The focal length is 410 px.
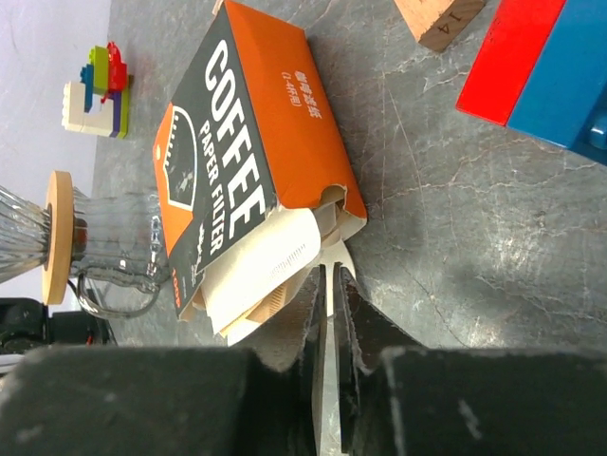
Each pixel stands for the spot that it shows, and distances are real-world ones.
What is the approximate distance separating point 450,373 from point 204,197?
204 millimetres

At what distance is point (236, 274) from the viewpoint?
0.695 ft

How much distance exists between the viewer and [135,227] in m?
0.39

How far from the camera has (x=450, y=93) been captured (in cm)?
16.2

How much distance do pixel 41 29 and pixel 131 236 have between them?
0.69 meters

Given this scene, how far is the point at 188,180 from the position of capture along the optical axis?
0.24 m

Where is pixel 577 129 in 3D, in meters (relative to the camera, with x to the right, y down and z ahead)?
(0.066, -0.024, 0.094)

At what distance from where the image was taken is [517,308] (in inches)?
5.31

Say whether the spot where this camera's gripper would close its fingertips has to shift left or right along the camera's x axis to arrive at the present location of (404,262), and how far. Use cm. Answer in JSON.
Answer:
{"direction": "right", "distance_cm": 3.5}

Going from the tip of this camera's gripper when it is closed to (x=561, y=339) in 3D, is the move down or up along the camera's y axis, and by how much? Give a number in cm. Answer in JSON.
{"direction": "down", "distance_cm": 1.8}

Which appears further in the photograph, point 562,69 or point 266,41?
point 266,41

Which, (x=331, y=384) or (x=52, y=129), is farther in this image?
(x=52, y=129)

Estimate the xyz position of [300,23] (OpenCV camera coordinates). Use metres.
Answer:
(-0.002, -0.128, 0.257)

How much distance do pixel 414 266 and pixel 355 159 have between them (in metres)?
0.07

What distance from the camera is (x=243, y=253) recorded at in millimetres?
206

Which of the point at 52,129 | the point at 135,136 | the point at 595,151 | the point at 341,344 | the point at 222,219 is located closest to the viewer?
the point at 341,344

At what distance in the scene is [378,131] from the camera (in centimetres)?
19.4

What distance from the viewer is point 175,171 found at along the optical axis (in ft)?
0.85

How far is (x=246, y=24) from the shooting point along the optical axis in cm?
21.3

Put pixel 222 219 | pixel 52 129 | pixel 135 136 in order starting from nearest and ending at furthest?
pixel 222 219 < pixel 135 136 < pixel 52 129

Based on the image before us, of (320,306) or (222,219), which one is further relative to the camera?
(222,219)

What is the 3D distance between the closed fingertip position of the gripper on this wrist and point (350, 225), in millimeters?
52

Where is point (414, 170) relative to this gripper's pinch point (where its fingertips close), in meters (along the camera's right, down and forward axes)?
(0.039, -0.042, 0.026)

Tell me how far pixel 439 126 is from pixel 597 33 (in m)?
0.07

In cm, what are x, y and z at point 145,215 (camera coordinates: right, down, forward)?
(-14.9, -1.2, 40.0)

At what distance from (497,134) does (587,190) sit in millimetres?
38

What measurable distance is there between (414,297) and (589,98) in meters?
0.10
